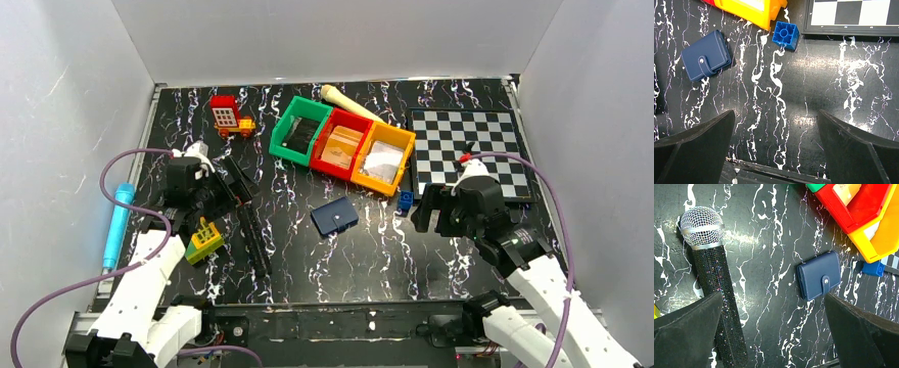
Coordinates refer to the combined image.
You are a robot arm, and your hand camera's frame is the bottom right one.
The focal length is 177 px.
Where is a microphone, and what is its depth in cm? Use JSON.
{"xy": [715, 287], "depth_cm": 22.4}
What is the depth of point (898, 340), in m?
0.06
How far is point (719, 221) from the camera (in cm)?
20.8
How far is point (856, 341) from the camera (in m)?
0.09
